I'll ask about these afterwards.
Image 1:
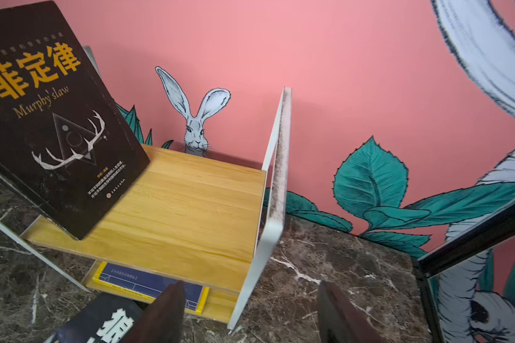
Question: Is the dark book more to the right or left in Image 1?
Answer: left

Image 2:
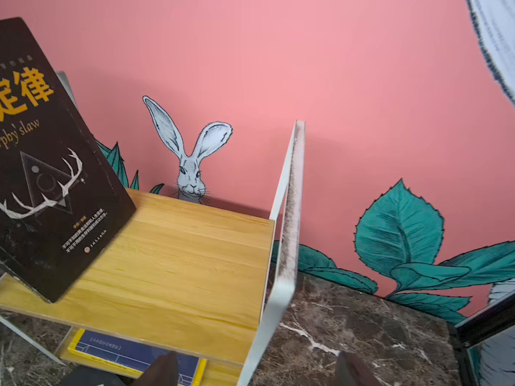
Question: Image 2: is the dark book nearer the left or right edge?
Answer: left

